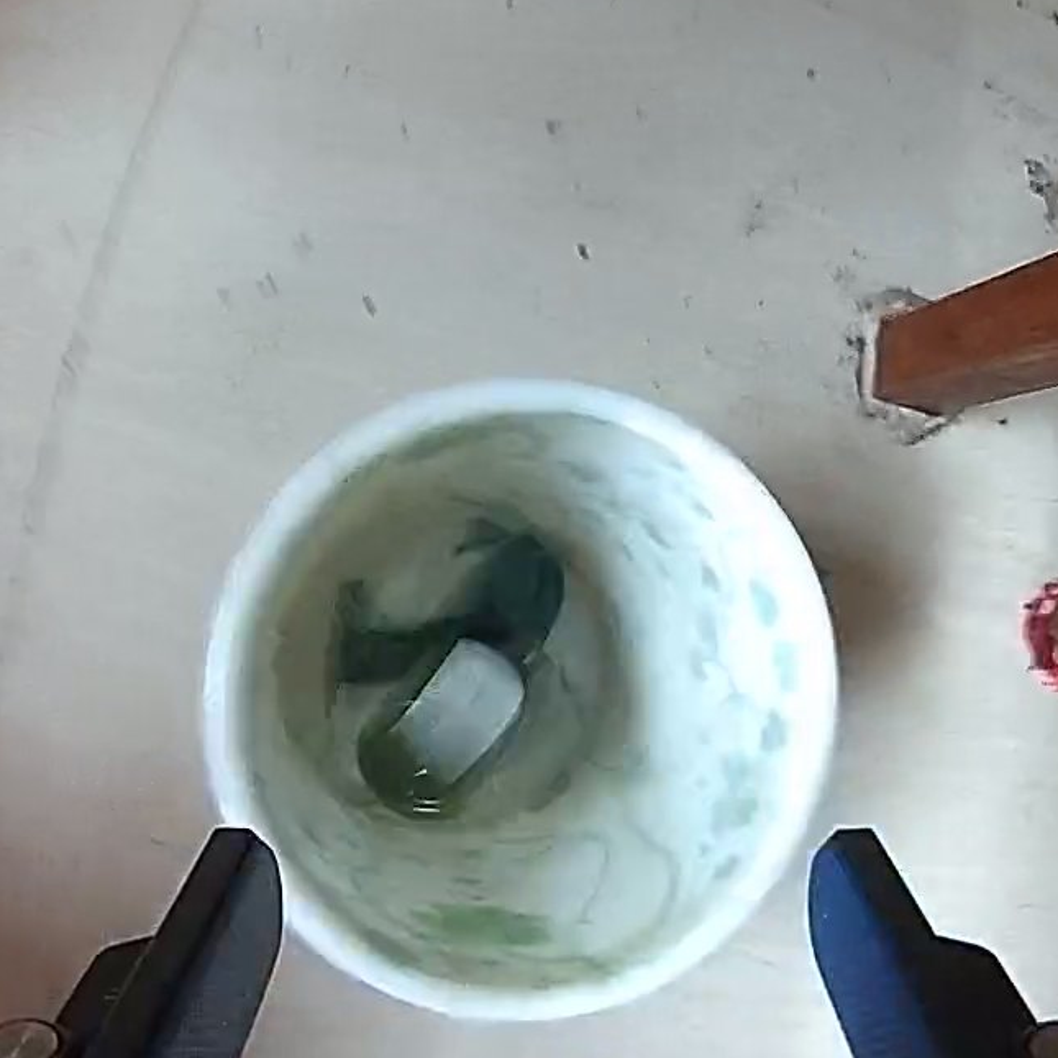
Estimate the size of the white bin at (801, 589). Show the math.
Actual size ≈ 18.0 cm
Edge pixels: (519, 381), (519, 1024)
Size in the image = 1024 − 381 = 643 px
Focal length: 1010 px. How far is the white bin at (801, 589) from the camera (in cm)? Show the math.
Distance from the camera = focal length × actual size / size in the image = 1010 × 18.0 / 643 = 28.3 cm
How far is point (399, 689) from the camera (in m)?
0.413
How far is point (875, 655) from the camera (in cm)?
50.0
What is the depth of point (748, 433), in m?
0.483
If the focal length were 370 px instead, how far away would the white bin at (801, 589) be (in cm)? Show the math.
Distance from the camera = focal length × actual size / size in the image = 370 × 18.0 / 643 = 10.4 cm
